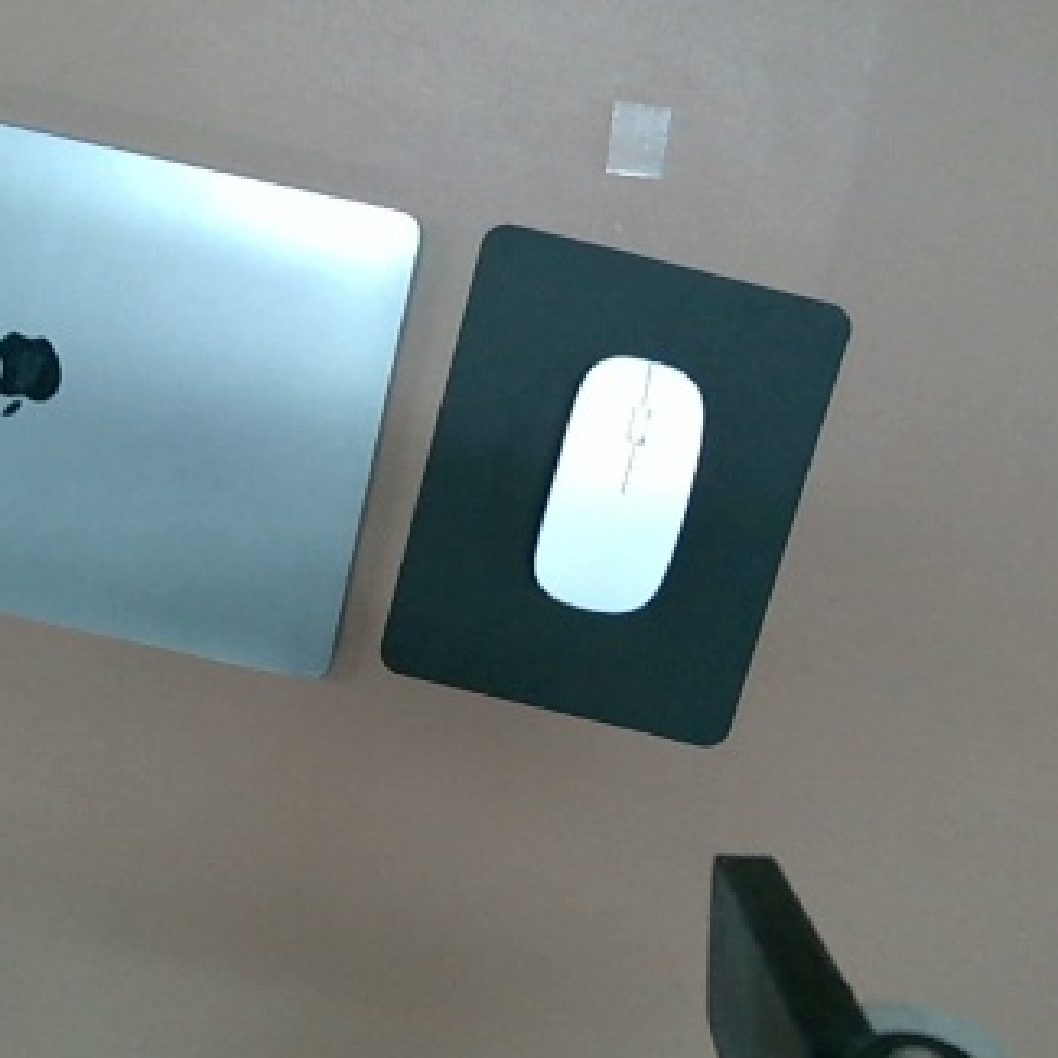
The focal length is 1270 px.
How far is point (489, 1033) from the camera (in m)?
0.60
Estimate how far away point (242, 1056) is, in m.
0.61
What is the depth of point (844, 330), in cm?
54.2
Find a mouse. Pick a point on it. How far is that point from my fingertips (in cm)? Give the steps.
Where the fingertips would meet: at (341, 885), depth ≈ 16.4 cm
Mouse: at (639, 418), depth ≈ 54.7 cm
Ahead = object depth − fingertip depth = 54.7 − 16.4 = 38.3 cm
Right of the fingertips ≈ 10.5 cm
Down from the fingertips ≈ -5.8 cm
Distance = √(ahead² + right² + down²) = √(38.3² + 10.5² + (-5.8)²) = 40.1 cm
